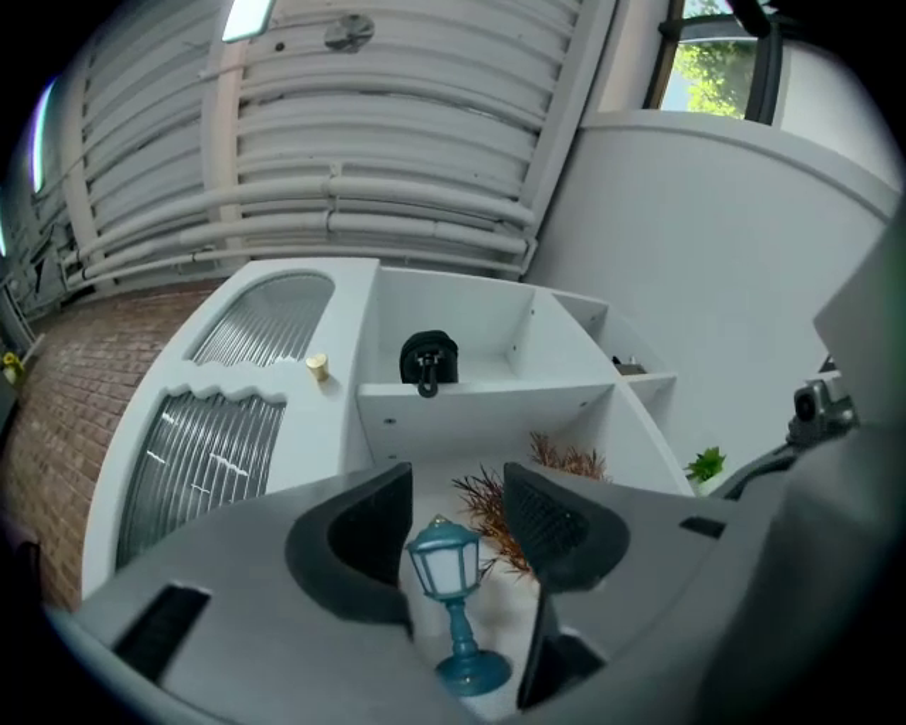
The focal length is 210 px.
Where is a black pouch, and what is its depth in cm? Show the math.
Pixel: (429, 358)
Opposite edges: (428, 332), (428, 397)
Apparent size = 397 - 332 = 65 px
Physical size ≈ 6.7 cm
Distance = focal length × physical size / apparent size = 210 × 6.7 / 65 = 21.6 cm
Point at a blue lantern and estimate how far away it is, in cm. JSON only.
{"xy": [445, 550], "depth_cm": 16.0}
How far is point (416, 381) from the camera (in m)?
0.228
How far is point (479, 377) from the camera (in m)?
0.583
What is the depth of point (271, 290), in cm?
28.4
